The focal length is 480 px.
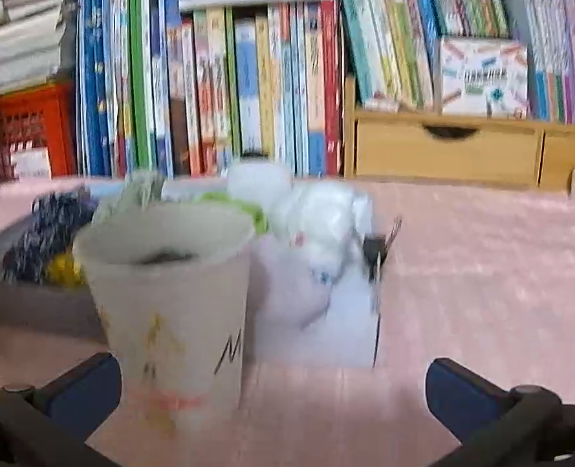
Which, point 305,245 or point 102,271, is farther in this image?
point 305,245

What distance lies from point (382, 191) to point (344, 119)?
10.6 centimetres

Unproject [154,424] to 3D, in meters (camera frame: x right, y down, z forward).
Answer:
(-0.060, 0.087, 0.203)

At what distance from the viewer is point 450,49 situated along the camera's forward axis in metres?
0.536

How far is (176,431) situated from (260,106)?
1.639ft

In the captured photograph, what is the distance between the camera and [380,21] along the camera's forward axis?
58.8cm

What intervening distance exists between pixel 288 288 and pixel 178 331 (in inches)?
3.98

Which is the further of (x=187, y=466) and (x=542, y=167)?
(x=542, y=167)

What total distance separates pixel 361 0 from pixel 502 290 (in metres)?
0.431

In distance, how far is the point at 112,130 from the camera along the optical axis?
0.610 m

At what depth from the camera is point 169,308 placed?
0.171m

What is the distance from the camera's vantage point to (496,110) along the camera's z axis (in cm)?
55.2

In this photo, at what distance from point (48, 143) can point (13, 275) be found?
13.52 inches

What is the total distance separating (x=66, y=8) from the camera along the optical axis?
541 mm

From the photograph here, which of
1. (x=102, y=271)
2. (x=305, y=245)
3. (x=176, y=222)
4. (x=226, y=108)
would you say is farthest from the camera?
(x=226, y=108)

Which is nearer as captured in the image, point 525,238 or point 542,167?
point 525,238

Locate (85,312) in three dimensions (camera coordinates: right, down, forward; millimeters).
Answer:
(-117, 45, 259)

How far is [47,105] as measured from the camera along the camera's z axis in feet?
1.881

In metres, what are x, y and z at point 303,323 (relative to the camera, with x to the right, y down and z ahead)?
(0.008, 0.046, 0.244)

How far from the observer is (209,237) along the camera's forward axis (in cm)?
21.9

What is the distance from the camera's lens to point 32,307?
26.8 cm

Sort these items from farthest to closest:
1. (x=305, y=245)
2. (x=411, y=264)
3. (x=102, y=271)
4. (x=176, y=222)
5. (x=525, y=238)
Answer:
(x=525, y=238)
(x=411, y=264)
(x=305, y=245)
(x=176, y=222)
(x=102, y=271)

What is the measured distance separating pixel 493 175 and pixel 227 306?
1.572 feet
